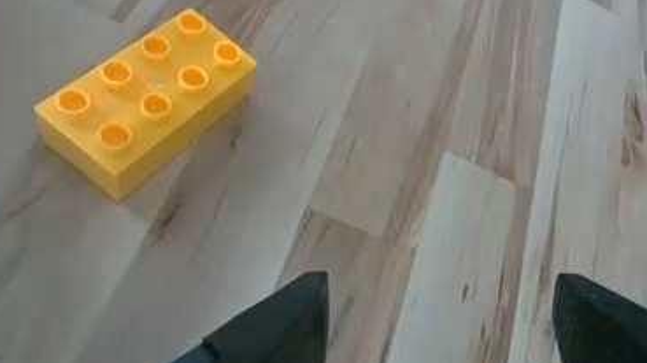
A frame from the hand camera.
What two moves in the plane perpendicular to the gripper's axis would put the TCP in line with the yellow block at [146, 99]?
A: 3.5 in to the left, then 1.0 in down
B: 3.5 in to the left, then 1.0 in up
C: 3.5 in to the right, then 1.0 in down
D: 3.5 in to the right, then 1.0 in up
B: 3.5 in to the left, then 1.0 in up
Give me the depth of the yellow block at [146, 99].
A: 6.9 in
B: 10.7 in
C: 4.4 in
A: 6.9 in
